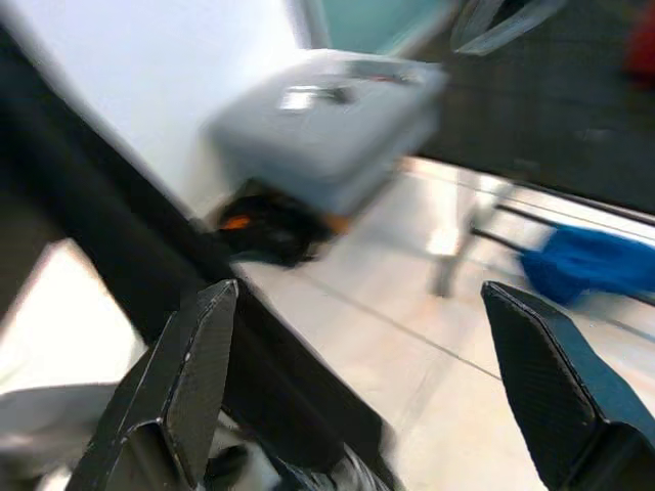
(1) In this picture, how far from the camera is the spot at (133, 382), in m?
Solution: 0.075
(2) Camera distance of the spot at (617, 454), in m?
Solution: 0.069
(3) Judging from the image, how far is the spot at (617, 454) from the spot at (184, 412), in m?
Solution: 0.074
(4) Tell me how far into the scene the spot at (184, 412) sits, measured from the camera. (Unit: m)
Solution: 0.074
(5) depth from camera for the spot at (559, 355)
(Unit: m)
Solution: 0.078
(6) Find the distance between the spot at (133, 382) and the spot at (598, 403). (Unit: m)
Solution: 0.080
